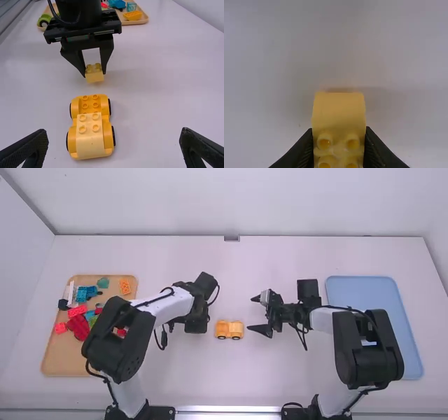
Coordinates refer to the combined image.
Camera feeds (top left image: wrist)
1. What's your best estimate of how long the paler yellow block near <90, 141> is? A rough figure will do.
It measures roughly 0.09 m.
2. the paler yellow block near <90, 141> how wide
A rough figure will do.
Probably around 0.05 m.
